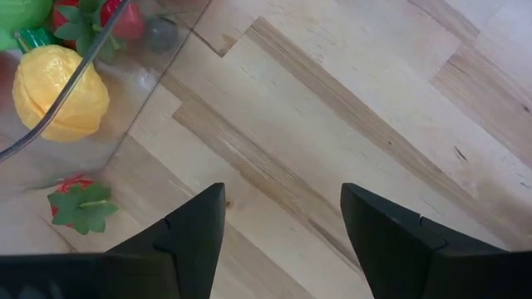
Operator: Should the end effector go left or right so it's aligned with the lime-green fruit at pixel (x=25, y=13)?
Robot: left
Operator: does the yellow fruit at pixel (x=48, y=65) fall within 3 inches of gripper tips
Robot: nope
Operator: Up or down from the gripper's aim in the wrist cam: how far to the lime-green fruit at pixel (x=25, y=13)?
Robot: up 3.0 inches
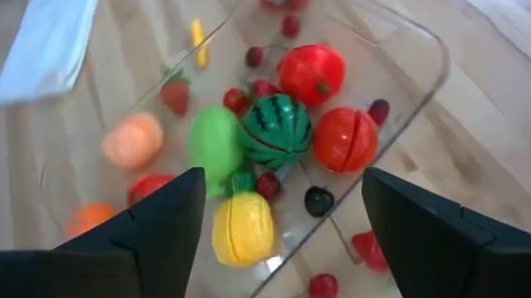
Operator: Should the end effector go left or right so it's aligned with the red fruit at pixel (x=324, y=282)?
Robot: right
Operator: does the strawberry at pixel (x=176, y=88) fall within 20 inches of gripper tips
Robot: yep
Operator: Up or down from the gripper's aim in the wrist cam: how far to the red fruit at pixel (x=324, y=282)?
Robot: down 5.4 inches
